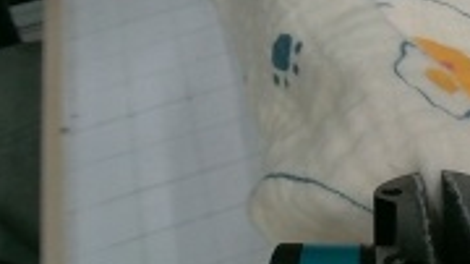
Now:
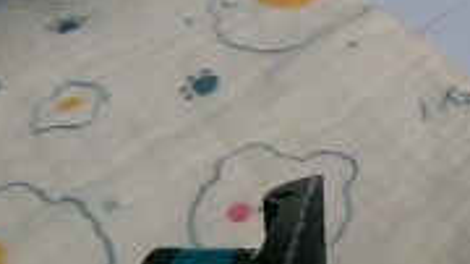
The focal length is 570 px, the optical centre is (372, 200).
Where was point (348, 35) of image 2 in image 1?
out of view
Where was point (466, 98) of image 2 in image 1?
out of view
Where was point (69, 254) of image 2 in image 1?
out of view
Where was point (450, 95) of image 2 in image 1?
out of view
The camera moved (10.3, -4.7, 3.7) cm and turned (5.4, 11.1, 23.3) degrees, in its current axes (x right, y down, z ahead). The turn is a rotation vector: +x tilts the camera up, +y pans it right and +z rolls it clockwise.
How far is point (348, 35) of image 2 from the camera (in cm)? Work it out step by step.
Same point in image 1: out of view, so can't triangulate
Depth ~ 23.0 cm
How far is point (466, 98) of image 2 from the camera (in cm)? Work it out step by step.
Same point in image 1: out of view, so can't triangulate
Depth ~ 20.3 cm
